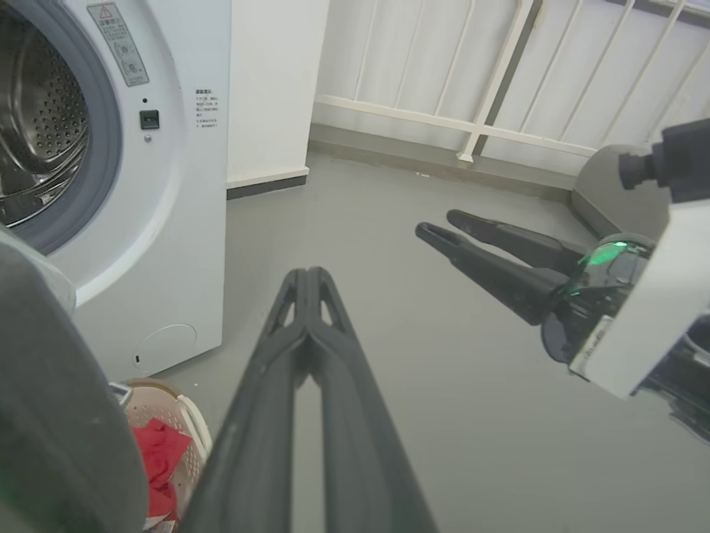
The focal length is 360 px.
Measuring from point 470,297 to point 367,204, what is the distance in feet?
1.784

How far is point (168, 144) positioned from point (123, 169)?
6.3 centimetres

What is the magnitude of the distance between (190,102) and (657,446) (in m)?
1.079

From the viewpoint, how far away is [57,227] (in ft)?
1.292

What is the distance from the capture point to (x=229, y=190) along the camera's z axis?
120.1cm

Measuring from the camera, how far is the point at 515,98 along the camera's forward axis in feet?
5.501

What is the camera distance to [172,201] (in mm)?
462

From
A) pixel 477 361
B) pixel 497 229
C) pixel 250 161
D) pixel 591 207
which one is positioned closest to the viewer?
pixel 497 229

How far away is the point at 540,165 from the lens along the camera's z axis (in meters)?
1.838

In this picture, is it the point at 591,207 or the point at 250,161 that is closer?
the point at 250,161

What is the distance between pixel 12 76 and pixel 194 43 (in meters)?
0.466

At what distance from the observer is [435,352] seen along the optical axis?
882mm

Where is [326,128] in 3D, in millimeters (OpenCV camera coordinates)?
(-150, -716, 1854)

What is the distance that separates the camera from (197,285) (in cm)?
57.6

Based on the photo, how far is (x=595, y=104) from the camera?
163.5 centimetres

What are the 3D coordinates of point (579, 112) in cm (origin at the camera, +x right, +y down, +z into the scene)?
(98.9, -68.0, 166.6)

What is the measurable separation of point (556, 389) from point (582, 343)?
2.669 ft

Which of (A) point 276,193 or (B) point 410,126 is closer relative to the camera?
(A) point 276,193

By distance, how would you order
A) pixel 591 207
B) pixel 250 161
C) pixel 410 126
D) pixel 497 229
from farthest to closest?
pixel 410 126
pixel 591 207
pixel 250 161
pixel 497 229

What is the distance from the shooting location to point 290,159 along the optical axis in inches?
52.05

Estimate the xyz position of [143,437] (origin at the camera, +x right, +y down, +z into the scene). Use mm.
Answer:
(-275, 225, 446)

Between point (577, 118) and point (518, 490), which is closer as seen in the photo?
point (518, 490)

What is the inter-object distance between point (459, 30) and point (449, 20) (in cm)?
6.3
